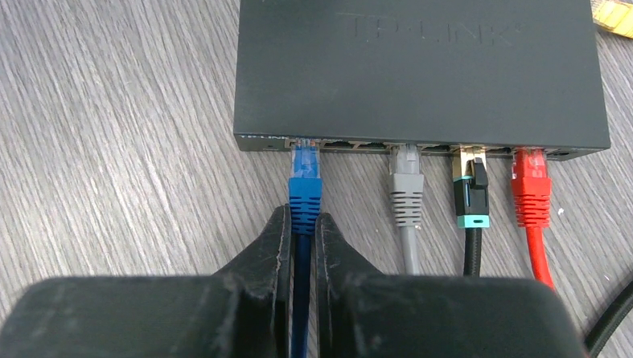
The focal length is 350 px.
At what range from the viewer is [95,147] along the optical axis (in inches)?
5.87

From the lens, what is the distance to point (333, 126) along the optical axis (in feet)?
0.446

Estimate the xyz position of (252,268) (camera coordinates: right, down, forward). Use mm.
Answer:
(-15, 22, 84)

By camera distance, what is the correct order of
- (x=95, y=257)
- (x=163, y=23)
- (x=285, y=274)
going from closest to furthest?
(x=285, y=274) → (x=95, y=257) → (x=163, y=23)

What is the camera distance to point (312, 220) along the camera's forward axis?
0.131 m

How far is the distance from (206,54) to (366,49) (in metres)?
0.075

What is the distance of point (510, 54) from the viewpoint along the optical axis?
0.150 metres

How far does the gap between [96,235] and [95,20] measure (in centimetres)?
9.9

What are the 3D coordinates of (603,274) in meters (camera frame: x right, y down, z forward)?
(0.135, 0.045, 0.164)

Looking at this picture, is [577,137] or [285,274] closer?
[285,274]

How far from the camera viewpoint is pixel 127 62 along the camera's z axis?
157mm

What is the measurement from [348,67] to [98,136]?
112 mm

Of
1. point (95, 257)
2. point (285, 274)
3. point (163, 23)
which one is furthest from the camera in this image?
point (163, 23)

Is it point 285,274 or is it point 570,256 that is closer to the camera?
point 285,274

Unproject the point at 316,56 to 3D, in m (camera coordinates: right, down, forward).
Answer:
(0.000, -0.049, 0.140)

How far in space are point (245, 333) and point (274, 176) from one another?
0.118 meters

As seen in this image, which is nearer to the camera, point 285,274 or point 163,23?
point 285,274

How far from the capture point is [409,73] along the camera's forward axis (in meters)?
0.144

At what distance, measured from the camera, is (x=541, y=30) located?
0.504 ft

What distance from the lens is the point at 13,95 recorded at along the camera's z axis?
0.149m

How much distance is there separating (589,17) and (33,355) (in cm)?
21.6

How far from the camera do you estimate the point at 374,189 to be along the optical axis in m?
0.159
